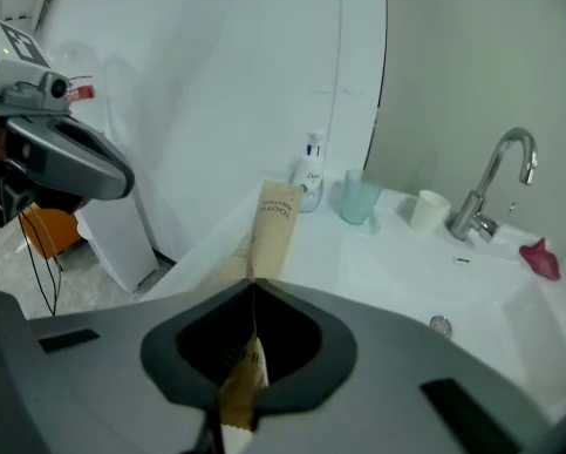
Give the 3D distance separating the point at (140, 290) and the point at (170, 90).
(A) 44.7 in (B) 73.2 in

A

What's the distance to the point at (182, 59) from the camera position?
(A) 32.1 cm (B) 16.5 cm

A

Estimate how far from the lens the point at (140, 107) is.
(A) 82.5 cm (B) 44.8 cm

B

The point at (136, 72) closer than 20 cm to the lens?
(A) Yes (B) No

B

